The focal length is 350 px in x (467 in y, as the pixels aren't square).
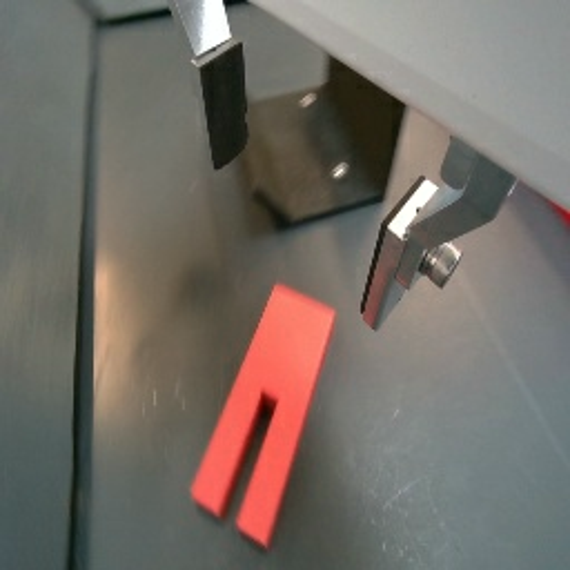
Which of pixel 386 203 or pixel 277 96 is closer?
pixel 386 203

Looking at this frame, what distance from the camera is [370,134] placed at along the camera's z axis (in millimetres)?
261

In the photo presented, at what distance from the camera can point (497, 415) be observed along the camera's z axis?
19.4 centimetres

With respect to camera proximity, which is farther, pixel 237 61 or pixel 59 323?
pixel 59 323

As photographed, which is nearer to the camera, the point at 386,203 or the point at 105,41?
the point at 386,203

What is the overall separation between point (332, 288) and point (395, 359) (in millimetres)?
53

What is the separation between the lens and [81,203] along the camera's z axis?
25.9 cm

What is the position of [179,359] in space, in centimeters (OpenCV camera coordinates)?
(-6.1, 3.4, 21.1)

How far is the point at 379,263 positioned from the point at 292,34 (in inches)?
13.39

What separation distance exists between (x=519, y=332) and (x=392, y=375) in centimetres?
8.7

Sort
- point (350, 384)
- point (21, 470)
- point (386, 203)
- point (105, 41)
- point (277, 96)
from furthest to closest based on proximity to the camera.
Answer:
1. point (105, 41)
2. point (277, 96)
3. point (386, 203)
4. point (350, 384)
5. point (21, 470)

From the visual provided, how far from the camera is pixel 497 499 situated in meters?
0.175

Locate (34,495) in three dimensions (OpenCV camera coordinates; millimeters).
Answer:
(-113, 73, 159)

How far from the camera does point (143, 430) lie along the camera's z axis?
0.192 metres

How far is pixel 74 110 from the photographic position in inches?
11.90

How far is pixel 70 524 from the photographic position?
165 mm

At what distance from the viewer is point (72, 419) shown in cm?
18.6

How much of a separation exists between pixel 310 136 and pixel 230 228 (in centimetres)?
9.6

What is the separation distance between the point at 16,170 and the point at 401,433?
0.901 ft

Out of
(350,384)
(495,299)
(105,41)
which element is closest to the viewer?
(350,384)

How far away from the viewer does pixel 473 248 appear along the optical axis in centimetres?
24.8

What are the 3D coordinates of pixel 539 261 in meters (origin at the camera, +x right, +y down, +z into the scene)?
(0.184, -0.012, 0.242)

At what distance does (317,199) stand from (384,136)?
0.187 ft
